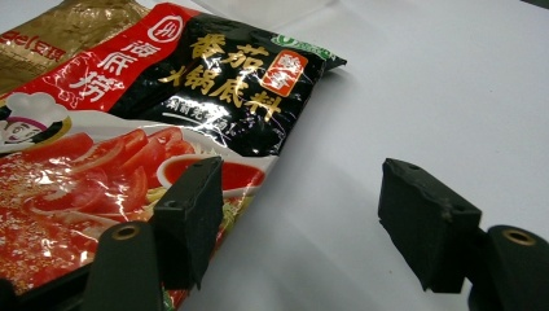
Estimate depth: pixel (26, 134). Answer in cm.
13.6 centimetres

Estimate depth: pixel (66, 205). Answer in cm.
11.3 centimetres

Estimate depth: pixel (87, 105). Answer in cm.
15.5 centimetres

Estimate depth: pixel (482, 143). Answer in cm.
18.1 centimetres

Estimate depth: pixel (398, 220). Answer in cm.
8.7 centimetres

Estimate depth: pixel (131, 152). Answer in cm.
14.0 centimetres

